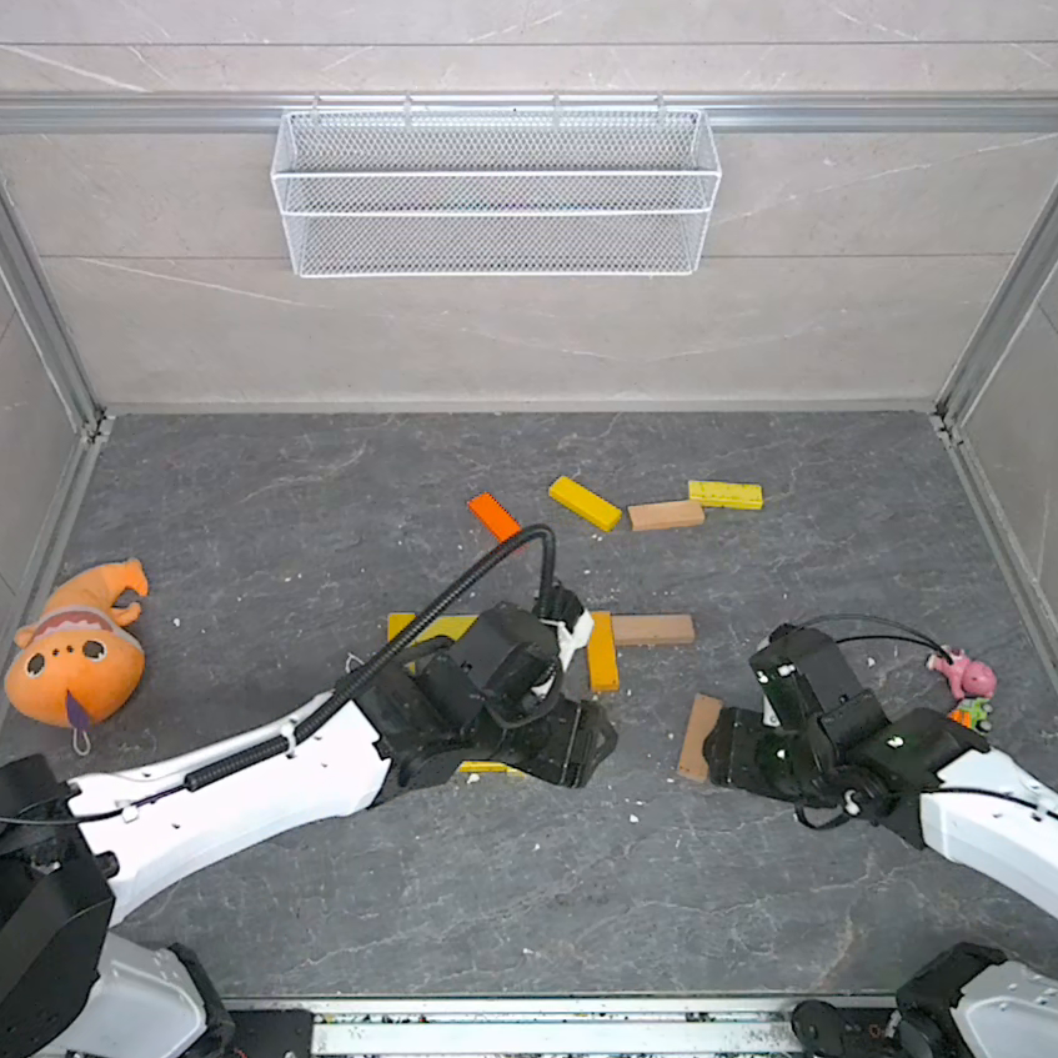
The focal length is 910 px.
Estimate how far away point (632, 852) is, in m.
0.86
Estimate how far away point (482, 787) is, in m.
0.90
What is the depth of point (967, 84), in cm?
93.4
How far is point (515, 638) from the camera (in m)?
0.61
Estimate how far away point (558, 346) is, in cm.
119.5
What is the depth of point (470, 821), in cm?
88.2
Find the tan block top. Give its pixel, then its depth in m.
(650, 516), 1.113 m
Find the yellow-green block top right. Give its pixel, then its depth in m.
(707, 492), 1.128 m
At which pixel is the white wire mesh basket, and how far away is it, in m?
(590, 210), 0.952 m
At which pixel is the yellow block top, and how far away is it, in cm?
(586, 505), 112.0 cm
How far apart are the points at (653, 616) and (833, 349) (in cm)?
45.6
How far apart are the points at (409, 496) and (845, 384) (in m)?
0.62
